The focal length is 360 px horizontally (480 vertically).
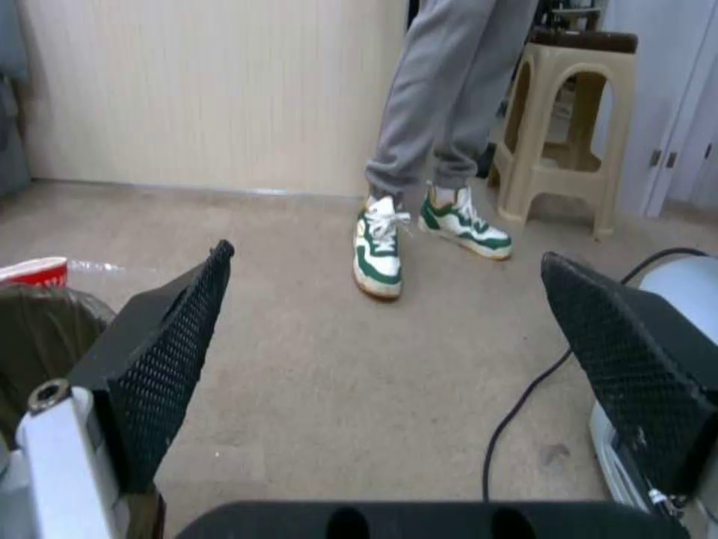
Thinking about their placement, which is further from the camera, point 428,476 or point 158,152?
point 158,152

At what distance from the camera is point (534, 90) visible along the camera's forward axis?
1.120m

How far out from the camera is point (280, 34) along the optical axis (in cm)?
108.3

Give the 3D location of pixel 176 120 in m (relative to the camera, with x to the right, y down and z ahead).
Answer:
(-0.589, -0.357, 1.157)

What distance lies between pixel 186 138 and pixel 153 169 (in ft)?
0.480

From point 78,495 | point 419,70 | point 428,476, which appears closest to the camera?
point 78,495

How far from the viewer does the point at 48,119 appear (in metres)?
1.140

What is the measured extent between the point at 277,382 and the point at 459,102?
0.688 m

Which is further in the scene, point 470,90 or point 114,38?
point 114,38

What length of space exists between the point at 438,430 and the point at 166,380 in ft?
1.829

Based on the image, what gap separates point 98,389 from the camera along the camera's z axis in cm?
6.6

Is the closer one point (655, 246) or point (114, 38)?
point (114, 38)

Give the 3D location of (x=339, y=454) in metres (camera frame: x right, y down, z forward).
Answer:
(-0.033, 0.204, 0.541)

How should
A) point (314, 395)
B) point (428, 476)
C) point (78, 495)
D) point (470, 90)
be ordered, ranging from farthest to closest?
point (470, 90) → point (314, 395) → point (428, 476) → point (78, 495)

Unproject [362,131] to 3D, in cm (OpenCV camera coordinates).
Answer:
(0.3, -34.0, 119.5)

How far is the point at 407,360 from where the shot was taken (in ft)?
2.304

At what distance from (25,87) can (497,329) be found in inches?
57.05

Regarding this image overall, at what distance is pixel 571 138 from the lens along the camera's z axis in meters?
1.399

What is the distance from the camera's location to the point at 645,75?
1.281 meters

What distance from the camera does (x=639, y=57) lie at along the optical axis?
1290 mm

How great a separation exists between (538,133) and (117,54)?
4.249 feet

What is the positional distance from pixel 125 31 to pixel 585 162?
1.582 m

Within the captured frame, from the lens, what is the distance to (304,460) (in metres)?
0.531
